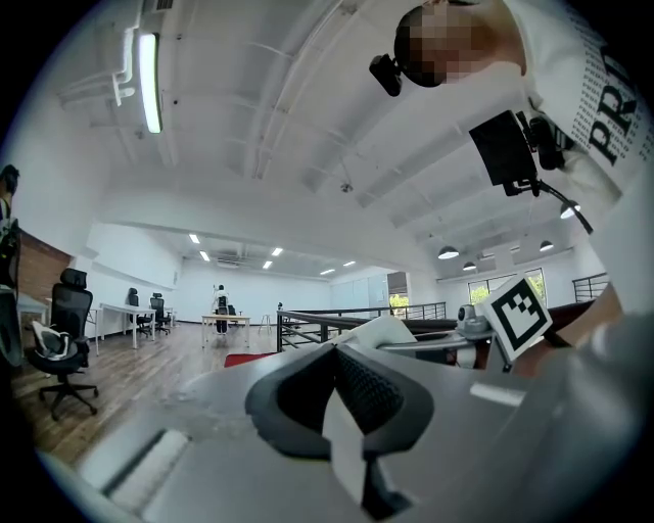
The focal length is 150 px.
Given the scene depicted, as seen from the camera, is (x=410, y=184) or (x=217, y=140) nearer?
(x=217, y=140)

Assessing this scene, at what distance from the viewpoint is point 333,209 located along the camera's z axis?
3.26 m

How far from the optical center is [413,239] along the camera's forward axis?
16.201 ft

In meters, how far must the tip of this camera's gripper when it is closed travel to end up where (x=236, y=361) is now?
0.96

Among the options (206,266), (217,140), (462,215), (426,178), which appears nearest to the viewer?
(217,140)

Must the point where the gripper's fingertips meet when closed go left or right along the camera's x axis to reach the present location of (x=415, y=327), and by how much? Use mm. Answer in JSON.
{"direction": "right", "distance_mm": 337}

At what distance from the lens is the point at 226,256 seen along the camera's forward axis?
5174mm

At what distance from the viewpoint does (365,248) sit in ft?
11.70

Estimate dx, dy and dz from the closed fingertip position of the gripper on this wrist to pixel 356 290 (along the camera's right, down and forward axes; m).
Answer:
(1.012, 0.834, 5.599)

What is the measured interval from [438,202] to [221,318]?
600.0cm

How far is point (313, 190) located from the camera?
9.843 ft

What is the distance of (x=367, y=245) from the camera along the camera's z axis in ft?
11.88

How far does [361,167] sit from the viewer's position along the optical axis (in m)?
2.56

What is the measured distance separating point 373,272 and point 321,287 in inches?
86.91

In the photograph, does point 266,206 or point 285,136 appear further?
point 266,206

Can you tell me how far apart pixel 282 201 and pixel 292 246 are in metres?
0.86

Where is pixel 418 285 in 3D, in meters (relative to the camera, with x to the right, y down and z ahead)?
(3.082, 0.635, 4.871)

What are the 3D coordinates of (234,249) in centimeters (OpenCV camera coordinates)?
(-345.0, -63.6, 511.1)

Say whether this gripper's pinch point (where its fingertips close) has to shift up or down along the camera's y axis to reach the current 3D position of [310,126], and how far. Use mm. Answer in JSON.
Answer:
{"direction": "up", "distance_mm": 2045}

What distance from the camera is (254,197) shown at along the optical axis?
237.8 centimetres

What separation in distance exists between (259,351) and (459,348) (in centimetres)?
374.5

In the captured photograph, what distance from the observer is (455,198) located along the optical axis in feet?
9.61

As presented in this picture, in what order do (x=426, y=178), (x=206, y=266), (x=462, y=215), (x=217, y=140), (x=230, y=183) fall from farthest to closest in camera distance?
(x=206, y=266), (x=462, y=215), (x=426, y=178), (x=230, y=183), (x=217, y=140)

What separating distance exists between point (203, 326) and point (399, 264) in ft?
17.12

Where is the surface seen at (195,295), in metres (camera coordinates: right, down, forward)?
(-4.967, 1.068, 4.658)

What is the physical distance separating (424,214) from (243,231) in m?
4.21
